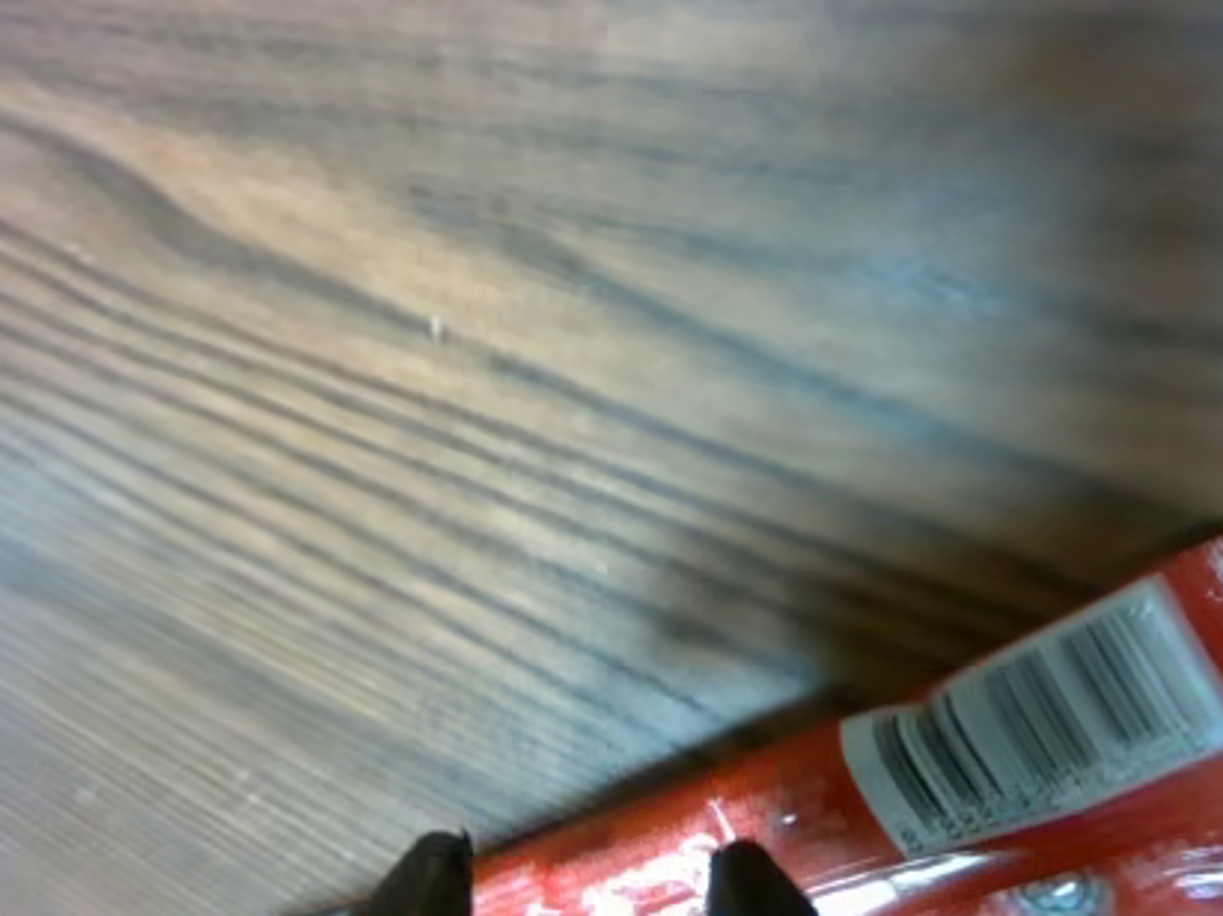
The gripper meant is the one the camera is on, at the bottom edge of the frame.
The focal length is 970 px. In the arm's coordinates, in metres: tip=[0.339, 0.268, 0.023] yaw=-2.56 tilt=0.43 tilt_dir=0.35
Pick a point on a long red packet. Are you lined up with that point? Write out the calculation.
Long red packet: at (1126, 789)
Where the gripper would land: (682, 759)
Gap right in the image ≈ 0.045 m
Gap up in the image ≈ 0.011 m (measured parallel to the ground, though from here the point appears below the landing spot)
Image right, in the arm's axes = (cos(yaw), sin(yaw)) = (cos(-2.56), sin(-2.56)) = (-0.836, -0.549)
Image up, in the arm's axes = (-sin(yaw), cos(yaw)) = (0.549, -0.836)
Move = gap right × image right + gap up × image up = 0.045 × (-0.836, -0.549) + 0.011 × (0.549, -0.836) = (-0.032, -0.034) m
New position = tip + move = (0.339, 0.268) + (-0.032, -0.034) = (0.307, 0.234) m
Distance to move = √((-0.032)² + (-0.034)²) = 0.047 m
Lined up (within 0.02 m)? 0.047 ≥ 0.02, so no
